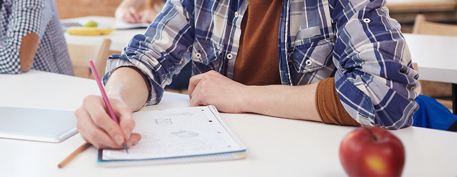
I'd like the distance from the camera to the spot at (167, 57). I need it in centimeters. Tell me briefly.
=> About 109.1cm.
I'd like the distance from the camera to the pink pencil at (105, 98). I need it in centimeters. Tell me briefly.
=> About 79.9cm.
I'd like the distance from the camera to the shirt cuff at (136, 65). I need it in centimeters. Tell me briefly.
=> About 102.8cm.
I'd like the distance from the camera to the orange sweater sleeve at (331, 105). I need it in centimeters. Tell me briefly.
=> About 91.2cm.
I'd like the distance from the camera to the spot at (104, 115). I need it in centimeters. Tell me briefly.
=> About 77.5cm.
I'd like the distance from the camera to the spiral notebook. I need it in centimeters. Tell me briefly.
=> About 81.2cm.
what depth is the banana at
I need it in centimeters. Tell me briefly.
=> Maybe 189.4cm.
